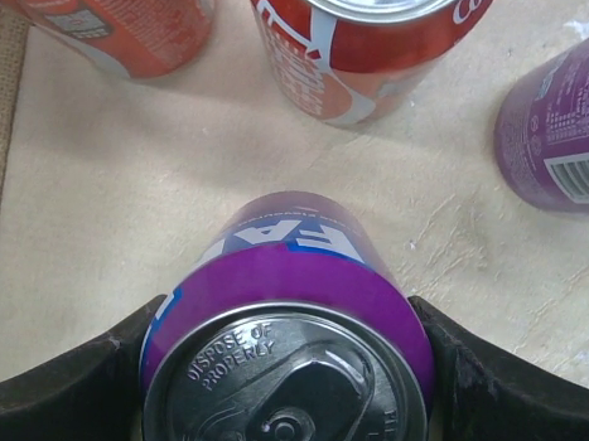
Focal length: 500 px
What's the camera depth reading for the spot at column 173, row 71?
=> 0.222 m
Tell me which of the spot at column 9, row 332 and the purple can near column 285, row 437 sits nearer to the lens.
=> The purple can near column 285, row 437
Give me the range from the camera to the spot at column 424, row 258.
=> 0.222 m
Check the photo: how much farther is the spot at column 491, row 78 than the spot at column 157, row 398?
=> 0.125 m
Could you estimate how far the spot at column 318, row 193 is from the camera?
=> 0.222 m
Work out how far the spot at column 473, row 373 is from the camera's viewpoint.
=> 0.093 m
